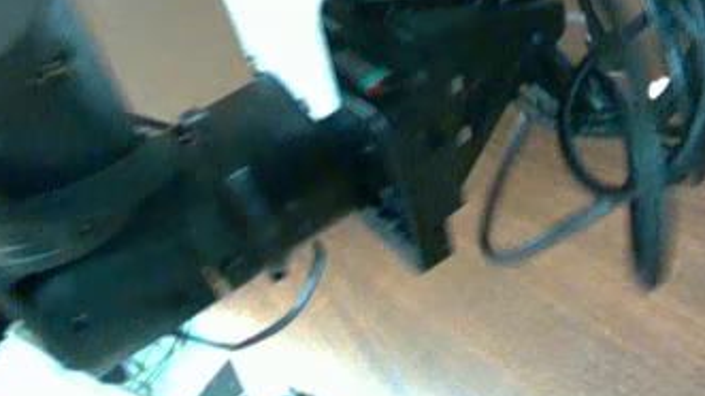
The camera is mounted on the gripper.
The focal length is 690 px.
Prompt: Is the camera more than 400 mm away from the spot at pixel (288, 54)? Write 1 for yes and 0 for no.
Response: 0

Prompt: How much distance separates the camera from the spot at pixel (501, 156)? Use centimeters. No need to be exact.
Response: From the lens, the spot at pixel (501, 156) is about 73 cm away.

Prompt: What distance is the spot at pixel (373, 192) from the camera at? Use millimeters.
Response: The estimated depth of the spot at pixel (373, 192) from the camera is 203 mm.

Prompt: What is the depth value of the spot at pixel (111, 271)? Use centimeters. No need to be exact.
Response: The spot at pixel (111, 271) is at a depth of 18 cm.

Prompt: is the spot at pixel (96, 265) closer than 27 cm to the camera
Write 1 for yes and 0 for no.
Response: 1

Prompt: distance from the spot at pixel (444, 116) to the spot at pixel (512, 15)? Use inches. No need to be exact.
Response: distance from the spot at pixel (444, 116) to the spot at pixel (512, 15) is roughly 2 in

